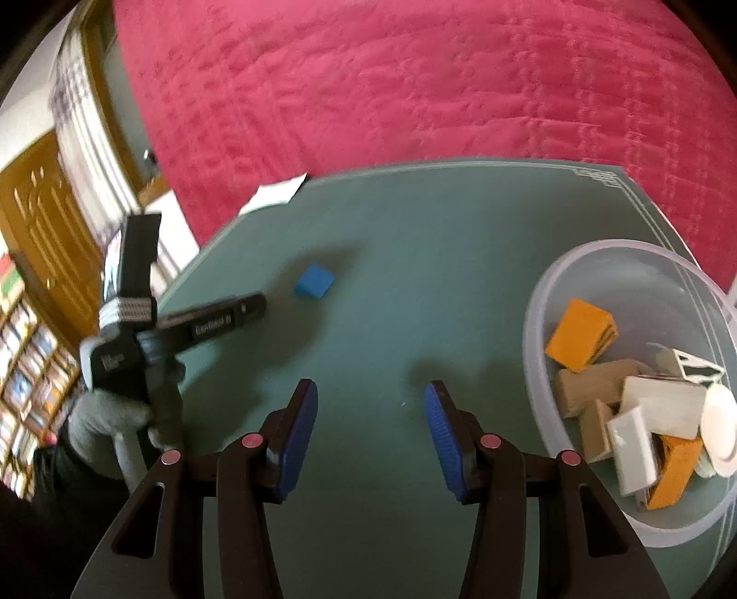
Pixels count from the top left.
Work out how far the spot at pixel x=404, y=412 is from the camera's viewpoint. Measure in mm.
From where the picture was taken, the spot at pixel x=404, y=412 is about 167 millimetres away.

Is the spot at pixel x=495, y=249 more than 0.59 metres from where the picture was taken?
No.

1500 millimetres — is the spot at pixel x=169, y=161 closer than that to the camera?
Yes.

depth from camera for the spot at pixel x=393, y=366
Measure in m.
From the lens, the spot at pixel x=393, y=366 is about 0.193 metres away.

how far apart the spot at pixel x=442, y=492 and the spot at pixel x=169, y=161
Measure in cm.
As the crow flies, the spot at pixel x=442, y=492 to the spot at pixel x=169, y=161 is 102.4 centimetres.

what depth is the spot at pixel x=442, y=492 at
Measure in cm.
Measured from the camera, the spot at pixel x=442, y=492 is 12.6 centimetres away.

